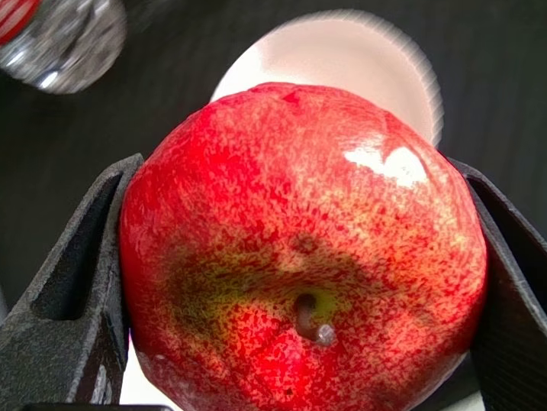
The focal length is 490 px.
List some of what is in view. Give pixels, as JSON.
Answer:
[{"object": "apple", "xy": [301, 264]}]

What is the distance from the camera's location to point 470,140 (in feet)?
0.69

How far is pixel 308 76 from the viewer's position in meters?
0.24

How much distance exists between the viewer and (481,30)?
0.21m

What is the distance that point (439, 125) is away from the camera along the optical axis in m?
0.21
